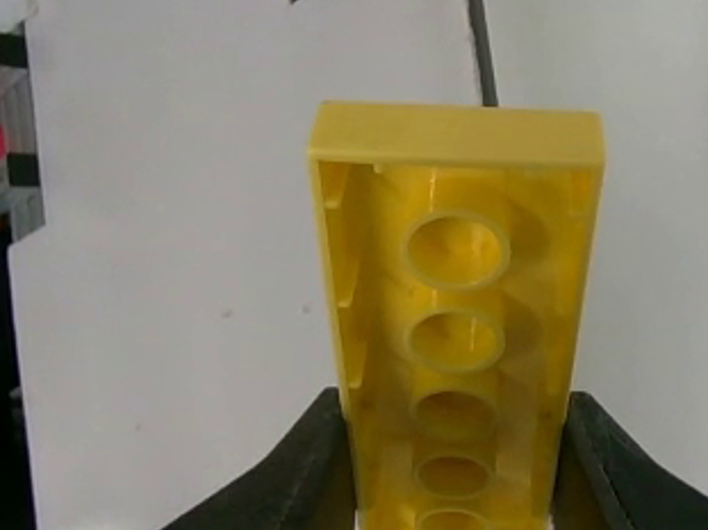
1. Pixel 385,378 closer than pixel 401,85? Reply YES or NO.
YES.
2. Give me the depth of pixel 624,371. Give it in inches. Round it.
14 in.
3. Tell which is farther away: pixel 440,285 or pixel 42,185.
Pixel 42,185.
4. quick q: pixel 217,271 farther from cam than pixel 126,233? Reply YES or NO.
NO.
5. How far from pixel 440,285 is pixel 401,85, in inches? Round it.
14 in.
